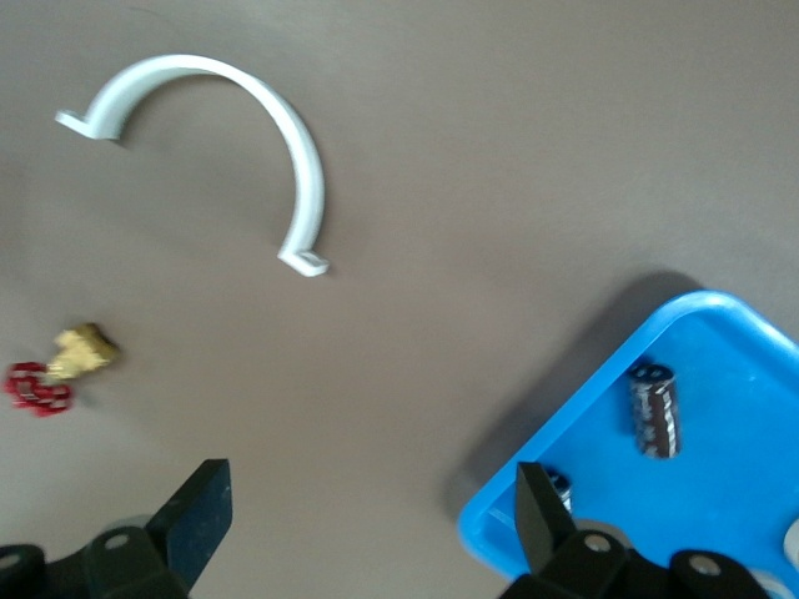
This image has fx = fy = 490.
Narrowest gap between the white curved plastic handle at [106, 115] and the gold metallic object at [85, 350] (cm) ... 14.2
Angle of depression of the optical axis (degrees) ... 72
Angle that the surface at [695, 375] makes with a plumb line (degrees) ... 90
